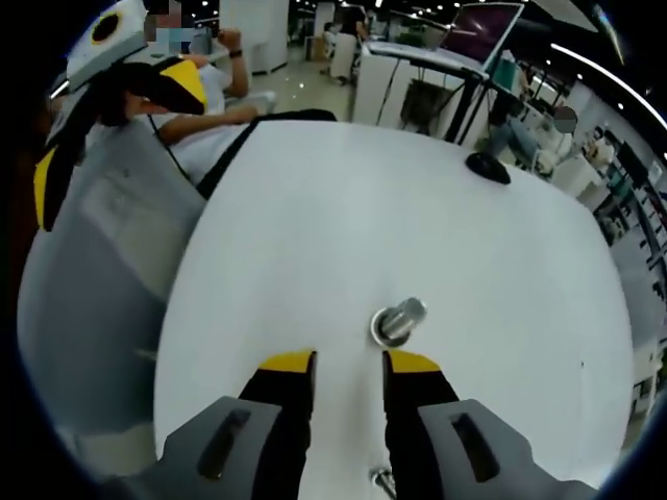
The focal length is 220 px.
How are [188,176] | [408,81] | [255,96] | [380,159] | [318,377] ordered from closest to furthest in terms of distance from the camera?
[318,377] → [380,159] → [188,176] → [255,96] → [408,81]

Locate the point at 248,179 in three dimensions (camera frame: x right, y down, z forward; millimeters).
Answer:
(-130, -105, 278)

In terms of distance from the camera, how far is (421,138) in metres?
0.387

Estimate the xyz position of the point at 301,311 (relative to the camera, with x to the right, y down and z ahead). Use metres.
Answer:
(-0.036, 0.052, 0.192)

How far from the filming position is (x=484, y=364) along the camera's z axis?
17.3cm

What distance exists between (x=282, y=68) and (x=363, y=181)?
5.142 meters

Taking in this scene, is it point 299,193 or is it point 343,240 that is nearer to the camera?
point 343,240

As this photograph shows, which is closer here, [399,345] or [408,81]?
[399,345]

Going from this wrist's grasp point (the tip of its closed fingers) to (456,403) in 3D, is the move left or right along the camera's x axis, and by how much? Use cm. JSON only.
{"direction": "right", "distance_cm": 3.4}

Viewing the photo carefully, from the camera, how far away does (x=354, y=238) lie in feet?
0.784

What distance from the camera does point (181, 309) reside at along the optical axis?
0.177m

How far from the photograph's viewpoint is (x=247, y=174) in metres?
0.284

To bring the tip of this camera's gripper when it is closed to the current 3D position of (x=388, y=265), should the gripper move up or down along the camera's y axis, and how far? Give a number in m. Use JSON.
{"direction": "up", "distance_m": 0.051}

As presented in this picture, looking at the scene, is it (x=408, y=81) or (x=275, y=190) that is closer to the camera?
(x=275, y=190)

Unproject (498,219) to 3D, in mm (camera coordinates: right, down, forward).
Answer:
(252, -56, 286)

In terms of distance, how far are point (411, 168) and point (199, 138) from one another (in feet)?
2.198

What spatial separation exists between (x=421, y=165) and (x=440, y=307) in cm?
24.0

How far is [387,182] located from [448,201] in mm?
95

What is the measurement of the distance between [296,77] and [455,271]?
13.786ft

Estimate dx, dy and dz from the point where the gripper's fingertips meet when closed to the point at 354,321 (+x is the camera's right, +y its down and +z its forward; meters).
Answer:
(0.008, -0.002, 0.066)

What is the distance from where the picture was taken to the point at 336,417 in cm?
14.5

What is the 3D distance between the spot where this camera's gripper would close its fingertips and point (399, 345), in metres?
0.068

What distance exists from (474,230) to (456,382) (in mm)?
199

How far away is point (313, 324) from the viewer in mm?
187

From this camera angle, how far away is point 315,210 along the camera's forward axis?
25.5cm

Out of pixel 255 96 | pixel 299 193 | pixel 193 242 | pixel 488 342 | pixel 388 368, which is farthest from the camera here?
pixel 255 96

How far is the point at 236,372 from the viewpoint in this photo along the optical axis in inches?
6.13
